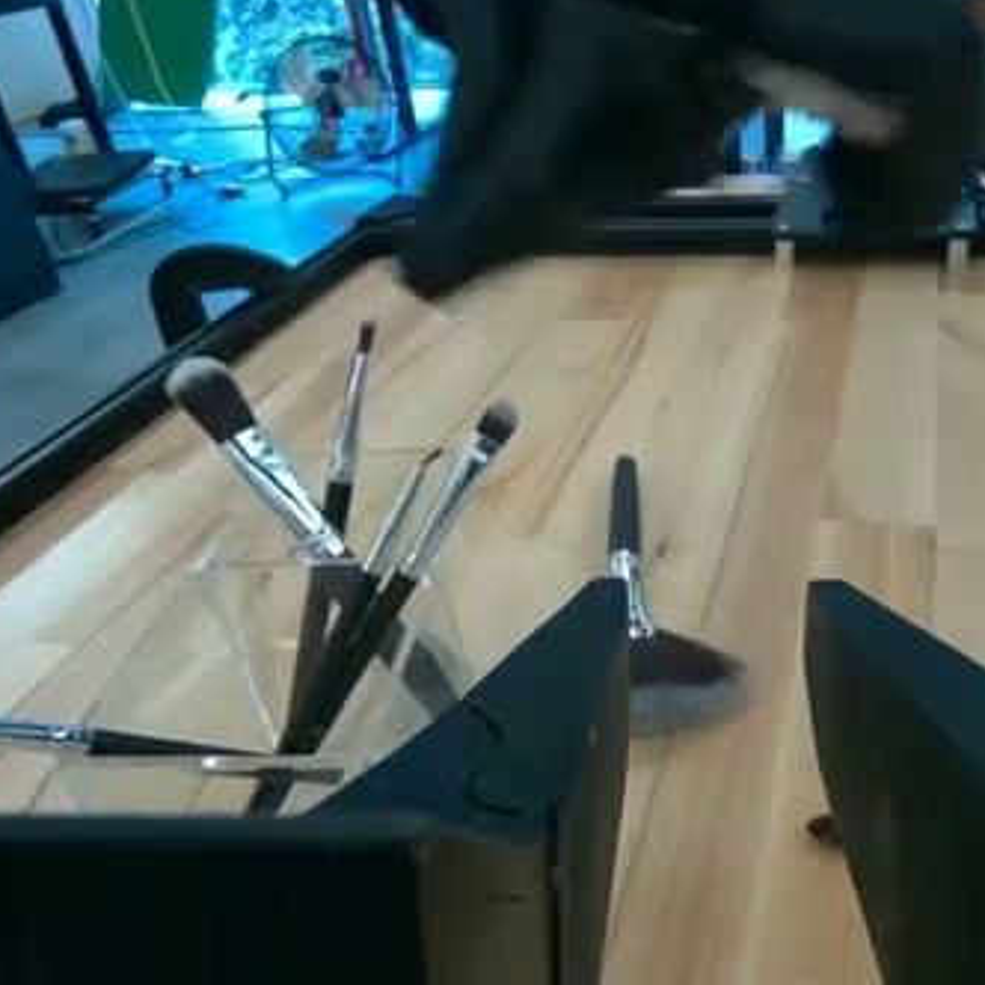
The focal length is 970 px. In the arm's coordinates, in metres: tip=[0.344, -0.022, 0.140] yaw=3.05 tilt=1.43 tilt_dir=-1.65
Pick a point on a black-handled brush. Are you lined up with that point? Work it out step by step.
Black-handled brush: pixel (683, 677)
Going straight down, the gripper lands: below the image
Offset right in the image ≈ -0.012 m
Offset up in the image ≈ 0.164 m
Image right, in the arm's axes = (cos(yaw), sin(yaw)) = (cos(3.05), sin(3.05)) = (-0.996, 0.091)
Image up, in the arm's axes = (-sin(yaw), cos(yaw)) = (-0.091, -0.996)
Move = offset right × image right + offset up × image up = -0.012 × (-0.996, 0.091) + 0.164 × (-0.091, -0.996) = (-0.003, -0.164) m
Goal = tip + move = (0.344, -0.022) + (-0.003, -0.164) = (0.341, -0.186) m
Distance to move = √((-0.003)² + (-0.164)²) = 0.164 m
Lined up (within 0.02 m)? 0.164 ≥ 0.02, so no
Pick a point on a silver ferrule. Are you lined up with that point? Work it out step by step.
Silver ferrule: pixel (256, 455)
Going straight down, the gripper lands: below the image
Offset right in the image ≈ -0.128 m
Offset up in the image ≈ 0.162 m
Image right, in the arm's axes = (cos(yaw), sin(yaw)) = (cos(3.05), sin(3.05)) = (-0.996, 0.091)
Image up, in the arm's axes = (-sin(yaw), cos(yaw)) = (-0.091, -0.996)
Move = offset right × image right + offset up × image up = -0.128 × (-0.996, 0.091) + 0.162 × (-0.091, -0.996) = (0.113, -0.173) m
Goal = tip + move = (0.344, -0.022) + (0.113, -0.173) = (0.457, -0.195) m
Distance to move = √(0.113² + (-0.173)²) = 0.207 m
Lined up (within 0.02 m)? 0.207 ≥ 0.02, so no
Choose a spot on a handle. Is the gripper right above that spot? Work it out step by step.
Handle: pixel (624, 493)
Going straight down, the gripper lands: below the image
Offset right in the image ≈ -0.032 m
Offset up in the image ≈ 0.267 m
Image right, in the arm's axes = (cos(yaw), sin(yaw)) = (cos(3.05), sin(3.05)) = (-0.996, 0.091)
Image up, in the arm's axes = (-sin(yaw), cos(yaw)) = (-0.091, -0.996)
Move = offset right × image right + offset up × image up = -0.032 × (-0.996, 0.091) + 0.267 × (-0.091, -0.996) = (0.008, -0.269) m
Goal = tip + move = (0.344, -0.022) + (0.008, -0.269) = (0.352, -0.291) m
Distance to move = √(0.008² + (-0.269)²) = 0.269 m
Lined up (within 0.02 m)? 0.269 ≥ 0.02, so no
